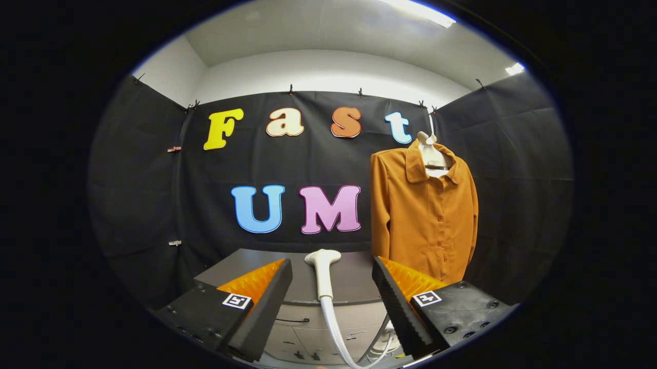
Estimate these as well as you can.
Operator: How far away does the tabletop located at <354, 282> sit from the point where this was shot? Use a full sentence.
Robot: Relative to the camera, the tabletop located at <354, 282> sits at a depth of 38.4 cm.
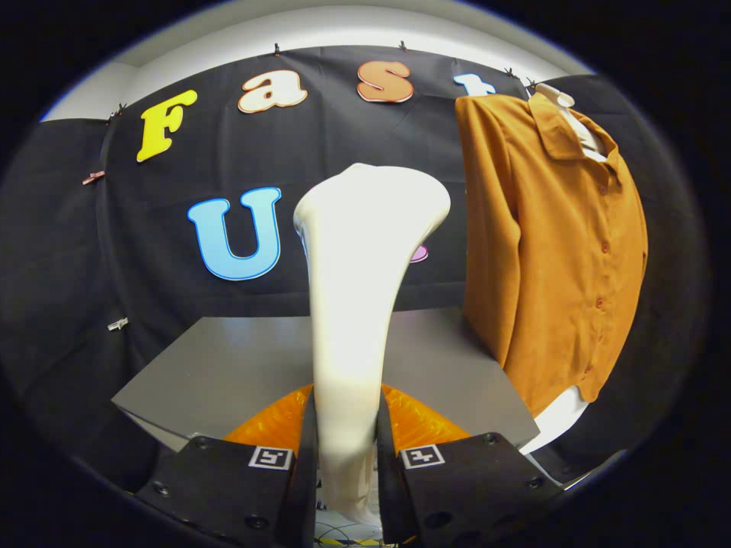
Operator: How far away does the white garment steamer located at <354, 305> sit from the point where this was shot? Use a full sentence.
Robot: Relative to the camera, the white garment steamer located at <354, 305> sits at a depth of 12.2 cm.
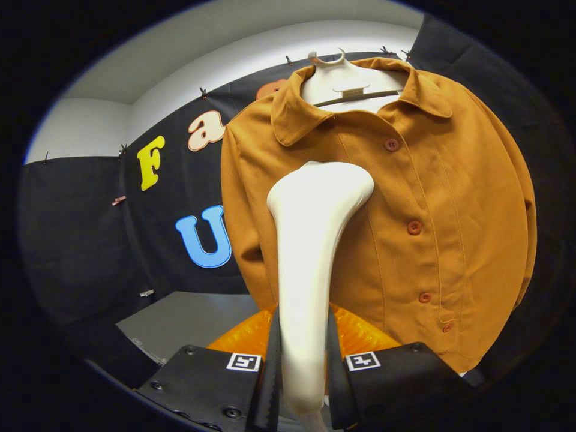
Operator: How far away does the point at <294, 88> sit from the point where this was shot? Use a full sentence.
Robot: Relative to the camera, the point at <294, 88> sits at a depth of 19.1 cm.
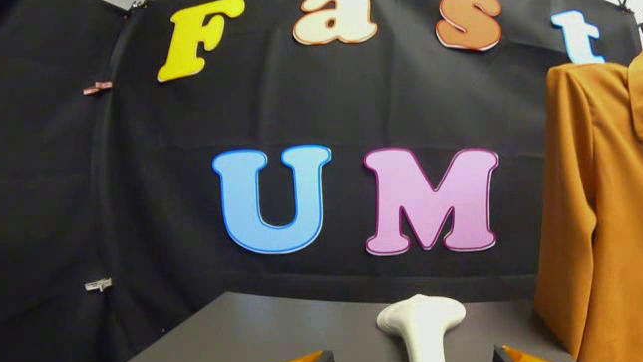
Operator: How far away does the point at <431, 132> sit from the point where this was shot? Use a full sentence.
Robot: Relative to the camera, the point at <431, 132> sits at a depth of 82.2 cm.
